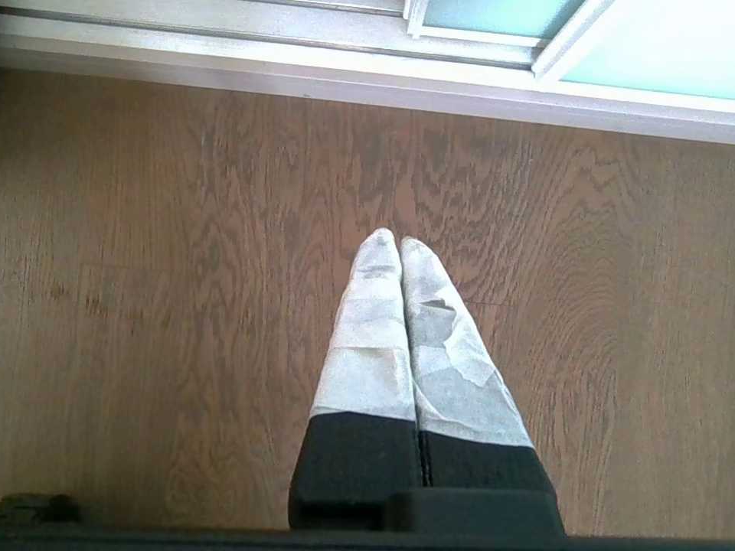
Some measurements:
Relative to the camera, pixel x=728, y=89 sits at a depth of 48 cm.
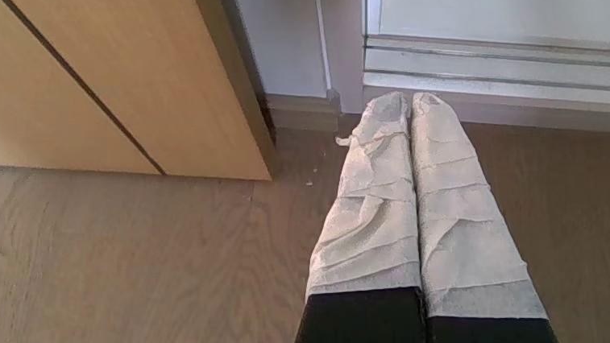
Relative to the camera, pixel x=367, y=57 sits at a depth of 75 cm.
